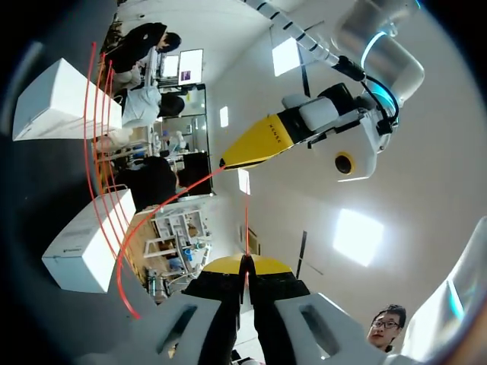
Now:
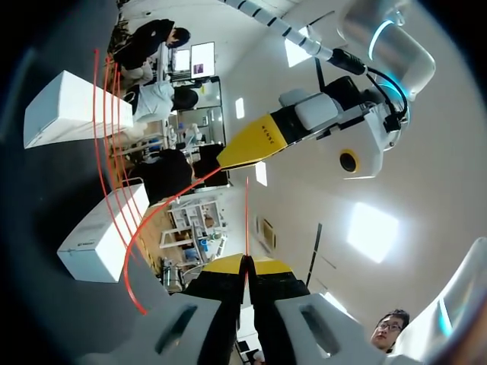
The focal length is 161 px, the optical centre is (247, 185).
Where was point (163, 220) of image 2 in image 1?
[147, 229]
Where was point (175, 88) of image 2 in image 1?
[162, 94]
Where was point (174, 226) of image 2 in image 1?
[158, 236]
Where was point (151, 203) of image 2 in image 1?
[137, 210]
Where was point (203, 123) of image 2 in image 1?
[187, 131]
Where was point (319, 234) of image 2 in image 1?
[305, 242]
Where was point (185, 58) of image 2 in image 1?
[173, 65]
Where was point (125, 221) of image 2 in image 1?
[112, 227]
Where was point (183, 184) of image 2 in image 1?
[168, 192]
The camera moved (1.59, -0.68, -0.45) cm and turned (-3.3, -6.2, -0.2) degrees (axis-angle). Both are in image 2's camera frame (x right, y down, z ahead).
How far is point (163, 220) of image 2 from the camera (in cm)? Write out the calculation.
In image 1: (147, 229)
Lens distortion: too large to triangulate
Estimated depth ≈ 348.5 cm
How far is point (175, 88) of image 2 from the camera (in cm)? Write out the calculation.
In image 1: (162, 94)
Lens distortion: too large to triangulate
Estimated depth ≈ 115.4 cm
